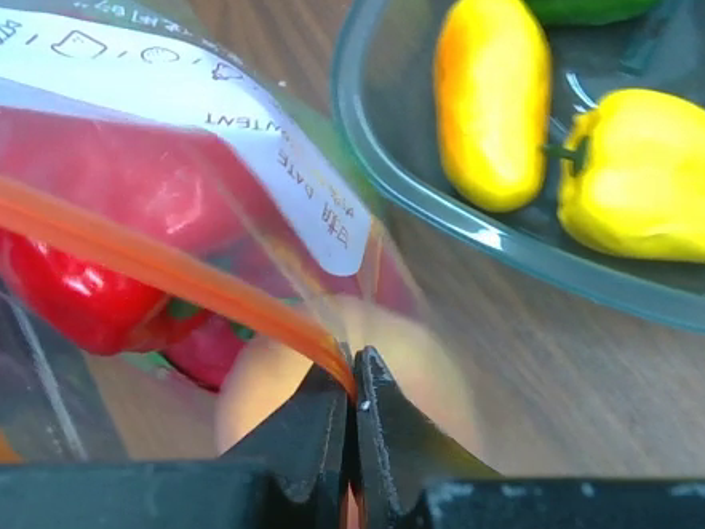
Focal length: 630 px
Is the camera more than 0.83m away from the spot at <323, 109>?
no
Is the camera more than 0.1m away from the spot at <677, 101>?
yes
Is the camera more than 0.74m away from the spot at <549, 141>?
no
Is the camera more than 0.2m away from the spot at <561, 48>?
yes
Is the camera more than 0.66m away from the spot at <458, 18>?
no
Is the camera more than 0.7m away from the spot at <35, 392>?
no
